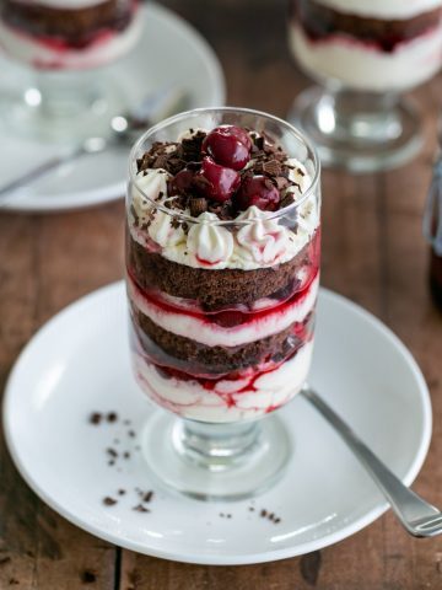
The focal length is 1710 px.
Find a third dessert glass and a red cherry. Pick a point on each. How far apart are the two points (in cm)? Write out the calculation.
Third dessert glass: pixel (222, 293), depth ≈ 66.2 cm
Red cherry: pixel (228, 146), depth ≈ 66.8 cm
Difference across the image ≈ 5.7 cm
Depth difference = 66.8 - 66.2 = 0.6 cm
Straight-line distance = sqrt(difference across the image^2 + depth difference^2) = sqrt(5.7^2 + 0.6^2) = 5.7 cm
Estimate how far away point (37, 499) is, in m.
0.74
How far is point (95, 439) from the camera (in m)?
0.77
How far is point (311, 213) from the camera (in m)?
0.68
